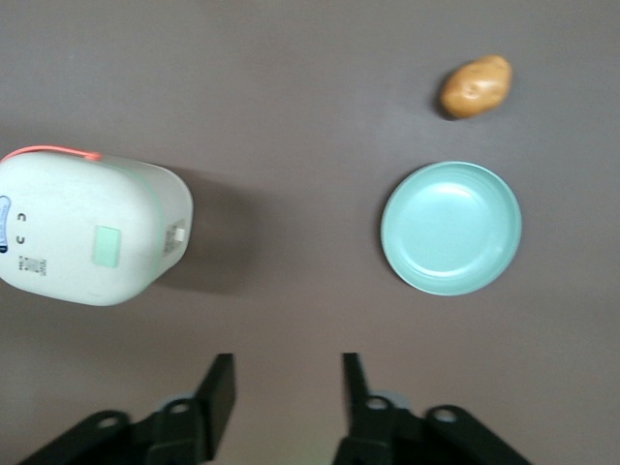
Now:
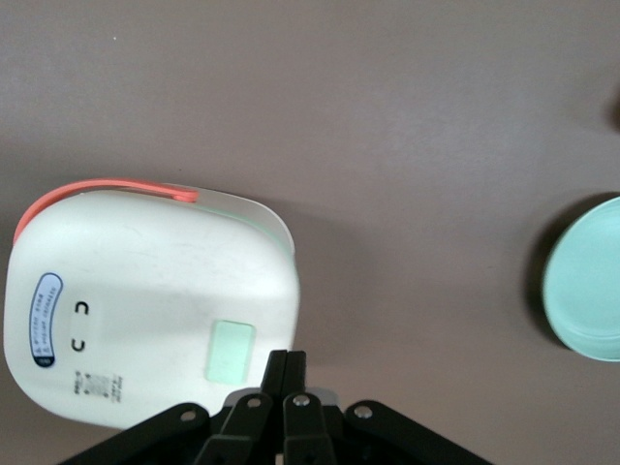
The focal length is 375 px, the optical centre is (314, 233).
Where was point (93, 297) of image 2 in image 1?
[28, 211]
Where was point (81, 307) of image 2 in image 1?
[21, 217]
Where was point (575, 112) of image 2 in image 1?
[403, 102]
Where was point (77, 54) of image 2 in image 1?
[46, 68]
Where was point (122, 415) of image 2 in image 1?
[47, 284]
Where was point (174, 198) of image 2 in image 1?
[85, 157]
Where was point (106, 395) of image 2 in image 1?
[37, 271]
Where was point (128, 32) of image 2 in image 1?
[79, 53]
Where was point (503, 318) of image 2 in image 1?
[359, 261]
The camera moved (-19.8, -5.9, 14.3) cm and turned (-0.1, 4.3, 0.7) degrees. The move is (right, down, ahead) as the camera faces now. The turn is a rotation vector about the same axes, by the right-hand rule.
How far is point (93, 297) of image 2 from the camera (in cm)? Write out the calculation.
Same point in image 1: (28, 211)
Lens distortion: small
With the camera's turn undone = (28, 211) rotated by (0.1, -4.3, -0.7) degrees = (-20, 213)
Shift in x = -20 - 93 = -113 px
Pixels from centre = -20 - 314 = -334 px
Depth = (focal length * move right - pixels from centre * move ahead) / shift = (375 * (-19.8) - (-334) * 14.3) / (-113) = (-7425 - (-4776.2)) / (-113) = -2648.8 / (-113) = 23.4 cm
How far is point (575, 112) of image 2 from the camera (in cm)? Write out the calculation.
Same point in image 1: (403, 102)
Lens distortion: small
With the camera's turn undone = (403, 102) rotated by (0.1, -4.3, -0.7) degrees = (372, 102)
Shift in x = 372 - 575 = -203 px
Pixels from centre = 372 - 314 = 58 px
Depth = (focal length * move right - pixels from centre * move ahead) / shift = (375 * (-19.8) - 58 * 14.3) / (-203) = (-7425 - 829.4) / (-203) = -8254.4 / (-203) = 40.7 cm
